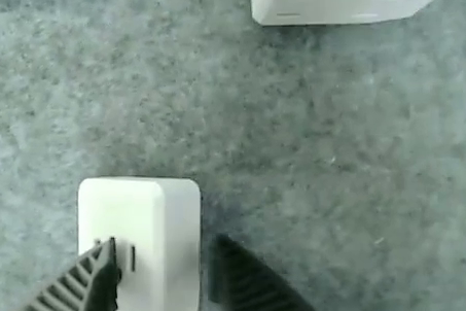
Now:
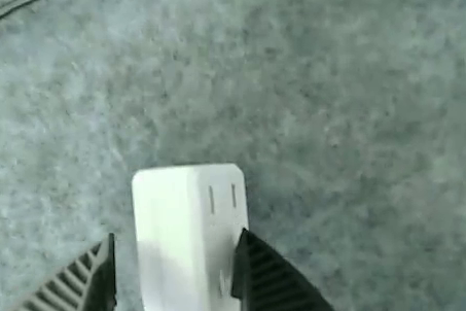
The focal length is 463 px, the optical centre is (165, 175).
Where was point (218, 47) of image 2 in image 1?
[86, 70]
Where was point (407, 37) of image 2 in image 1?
[264, 75]
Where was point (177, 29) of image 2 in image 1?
[47, 48]
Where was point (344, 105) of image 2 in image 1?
[203, 135]
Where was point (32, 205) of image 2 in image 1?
out of view
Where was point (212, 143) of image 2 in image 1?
[76, 164]
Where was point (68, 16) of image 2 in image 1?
out of view
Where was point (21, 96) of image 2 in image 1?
out of view
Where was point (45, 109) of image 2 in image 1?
out of view
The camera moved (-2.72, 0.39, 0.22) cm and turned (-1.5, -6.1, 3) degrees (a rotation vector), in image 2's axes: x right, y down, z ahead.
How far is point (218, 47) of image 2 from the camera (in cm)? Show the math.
Match in image 1: (86, 70)
Lens distortion: small
Without the rotation = (86, 70) rotated by (1.5, 6.1, -3) degrees = (130, 62)
Parallax in x = 130 - 218 = -88 px
Pixels from centre = 130 - 165 = -35 px
Depth = (focal length * move right - pixels from centre * move ahead) / parallax = (463 * (-2.72) - (-35) * 0.22) / (-88) = (-1259.36 - (-7.7)) / (-88) = -1251.66 / (-88) = 14.2 cm
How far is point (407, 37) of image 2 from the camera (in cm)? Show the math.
Match in image 1: (264, 75)
Lens distortion: small
Without the rotation = (264, 75) rotated by (1.5, 6.1, -3) degrees = (312, 53)
Parallax in x = 312 - 407 = -95 px
Pixels from centre = 312 - 165 = 147 px
Depth = (focal length * move right - pixels from centre * move ahead) / parallax = (463 * (-2.72) - 147 * 0.22) / (-95) = (-1259.36 - 32.34) / (-95) = -1291.7 / (-95) = 13.6 cm
